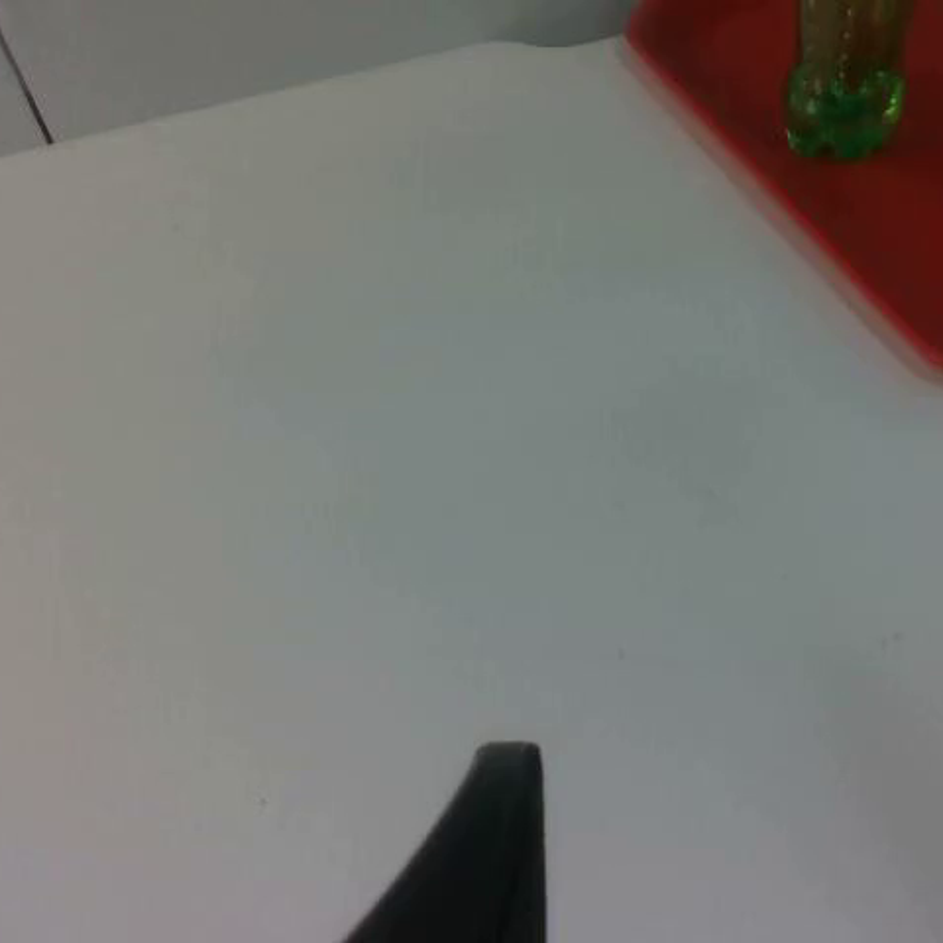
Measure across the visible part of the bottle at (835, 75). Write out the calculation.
Physical size ≈ 5.9 cm
Edges: (792, 71), (905, 82)
Size in the image = √((905 - 792)² + (82 - 71)²) = 114 px
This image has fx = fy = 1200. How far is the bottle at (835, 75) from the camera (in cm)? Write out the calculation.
Distance = focal length × physical size / size in the image = 1200 × 5.9 / 114 = 62.1 cm
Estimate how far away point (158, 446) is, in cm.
54.3
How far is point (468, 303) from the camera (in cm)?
59.3
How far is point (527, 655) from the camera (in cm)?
46.1
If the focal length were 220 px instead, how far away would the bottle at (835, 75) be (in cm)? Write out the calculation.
Distance = focal length × physical size / size in the image = 220 × 5.9 / 114 = 11.4 cm
